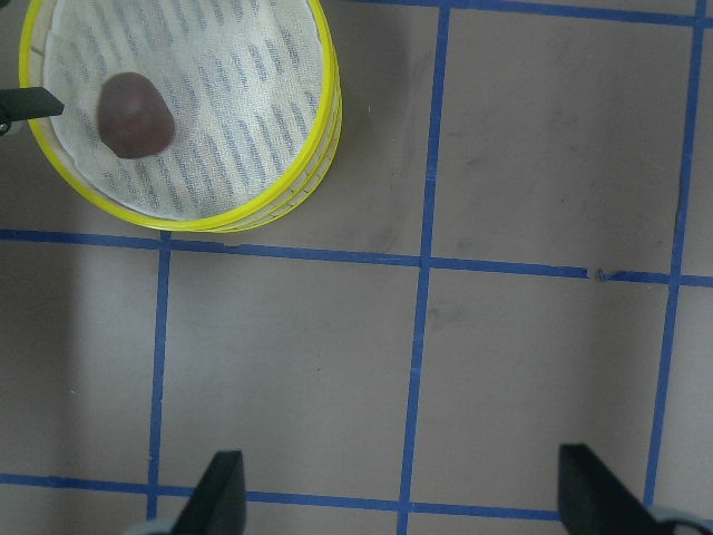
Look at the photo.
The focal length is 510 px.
[request] Not the pixel distance, the real one: how far is point [145, 441] from point [426, 73]? Report lengths in cm. Answer in a sentence.
[reply] It's about 43.7 centimetres.
[request] Which is closest to the camera between point [612, 465] and point [71, 166]? Tell me briefly.
[reply] Point [71, 166], I think.
[request] Checking: how far is point [8, 338] from my camera right now? Report lengths in cm. Tell me briefly.
[reply] Somewhere near 48.6 centimetres.
